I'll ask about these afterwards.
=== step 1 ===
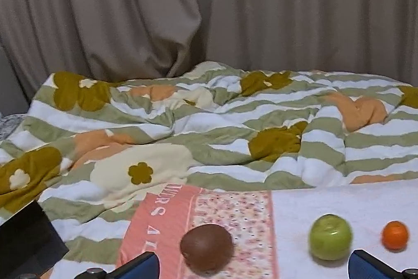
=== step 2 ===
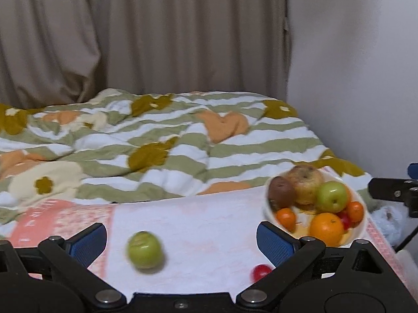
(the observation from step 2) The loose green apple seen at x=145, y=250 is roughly 5.0cm across.
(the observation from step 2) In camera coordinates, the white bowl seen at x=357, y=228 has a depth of 33.0cm.
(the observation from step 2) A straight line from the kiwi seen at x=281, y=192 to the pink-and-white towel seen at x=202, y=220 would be 13.6cm long.
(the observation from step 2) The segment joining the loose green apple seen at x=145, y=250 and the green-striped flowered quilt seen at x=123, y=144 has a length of 64.6cm.
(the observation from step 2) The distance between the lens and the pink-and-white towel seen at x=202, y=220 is 40.0cm.
